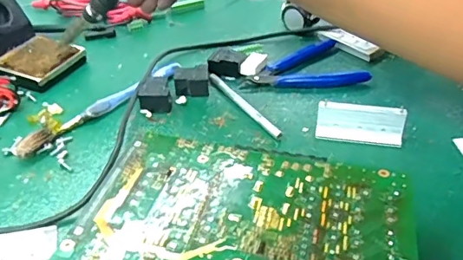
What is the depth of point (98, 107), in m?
0.438
